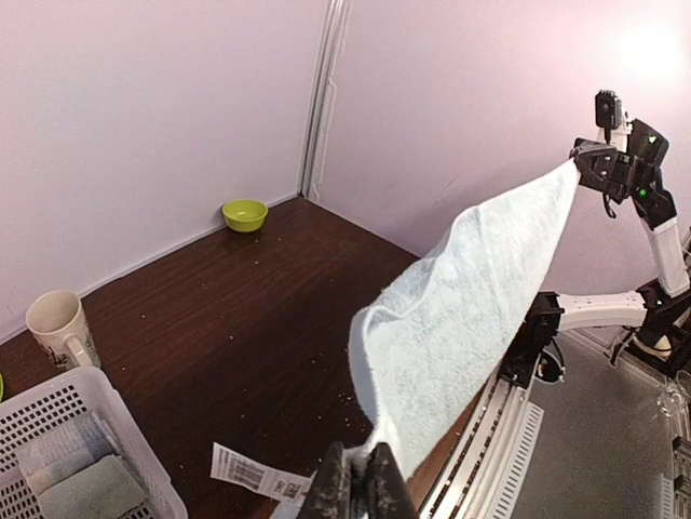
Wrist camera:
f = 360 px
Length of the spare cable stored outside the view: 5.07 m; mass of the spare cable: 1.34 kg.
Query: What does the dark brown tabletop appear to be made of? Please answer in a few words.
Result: Wood or wood-effect laminate
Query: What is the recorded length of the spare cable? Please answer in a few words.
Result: 5.07 m
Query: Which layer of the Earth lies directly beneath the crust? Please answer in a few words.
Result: The mantle
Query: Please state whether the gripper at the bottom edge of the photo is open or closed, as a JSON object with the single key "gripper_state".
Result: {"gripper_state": "closed"}
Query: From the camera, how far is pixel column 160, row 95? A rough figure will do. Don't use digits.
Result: fifty-eight centimetres
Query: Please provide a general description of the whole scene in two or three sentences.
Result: A pale cloth is stretched above a dark brown tabletop, held between a gripper at the bottom of the view and a black and white robotic arm at the right. A mug, a yellow-green bowl, a perforated white basket containing folded cloths, and a strip of paper printed with a barcode are also on the table. Plain pale walls enclose the workspace.
